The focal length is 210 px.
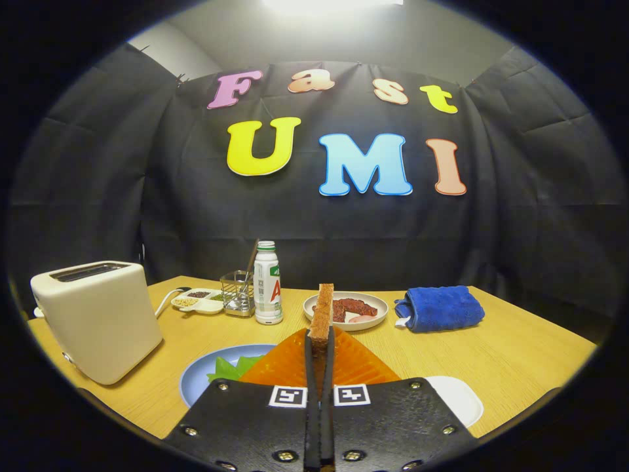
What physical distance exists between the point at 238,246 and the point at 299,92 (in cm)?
85.4

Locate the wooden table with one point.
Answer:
(522, 354)

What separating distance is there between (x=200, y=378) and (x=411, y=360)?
0.331 meters

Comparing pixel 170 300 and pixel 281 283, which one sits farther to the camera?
pixel 281 283

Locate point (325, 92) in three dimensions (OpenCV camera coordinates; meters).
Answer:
(0.046, -0.759, 0.752)

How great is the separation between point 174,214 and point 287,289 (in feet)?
2.020

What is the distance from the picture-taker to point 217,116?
779 millimetres

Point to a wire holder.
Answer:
(238,293)

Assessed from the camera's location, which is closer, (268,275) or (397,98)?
(268,275)

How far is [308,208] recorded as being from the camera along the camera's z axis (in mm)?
754

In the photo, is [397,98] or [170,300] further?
[397,98]

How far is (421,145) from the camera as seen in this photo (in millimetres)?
700

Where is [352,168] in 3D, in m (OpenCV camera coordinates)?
(0.141, -0.289, 0.738)

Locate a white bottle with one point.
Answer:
(267, 292)

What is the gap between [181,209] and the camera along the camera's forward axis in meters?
0.770

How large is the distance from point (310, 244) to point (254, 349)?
50.7cm

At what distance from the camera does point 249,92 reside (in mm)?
783

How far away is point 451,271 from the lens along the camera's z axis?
69.6 cm

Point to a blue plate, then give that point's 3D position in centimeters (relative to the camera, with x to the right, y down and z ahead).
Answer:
(201, 377), at (-15.5, 21.7, 18.7)

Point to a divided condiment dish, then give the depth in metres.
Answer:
(197, 300), 0.463 metres

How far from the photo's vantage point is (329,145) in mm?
749

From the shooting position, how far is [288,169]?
0.763 metres

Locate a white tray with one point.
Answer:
(459, 396)
